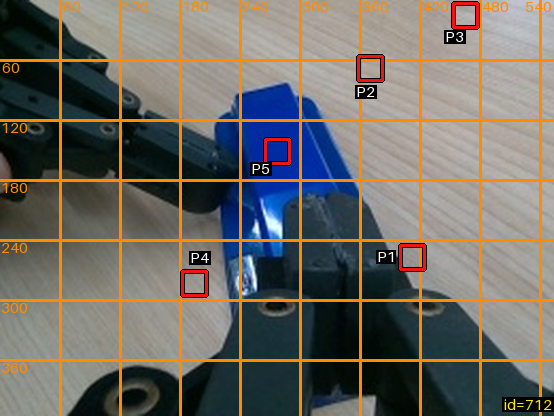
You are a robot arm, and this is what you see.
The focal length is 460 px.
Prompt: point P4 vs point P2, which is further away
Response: Point P2.

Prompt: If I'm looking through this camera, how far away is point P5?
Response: 15.3 cm.

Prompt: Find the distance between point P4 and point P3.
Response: 21.3 cm.

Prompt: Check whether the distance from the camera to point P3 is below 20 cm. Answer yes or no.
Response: No.

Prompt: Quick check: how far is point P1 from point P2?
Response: 11.7 cm.

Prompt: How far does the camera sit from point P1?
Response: 16.8 cm.

